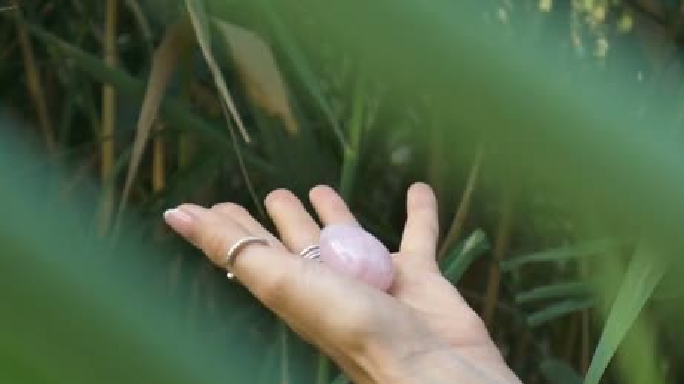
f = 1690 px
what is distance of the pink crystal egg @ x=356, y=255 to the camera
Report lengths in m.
The depth is 0.765 m.
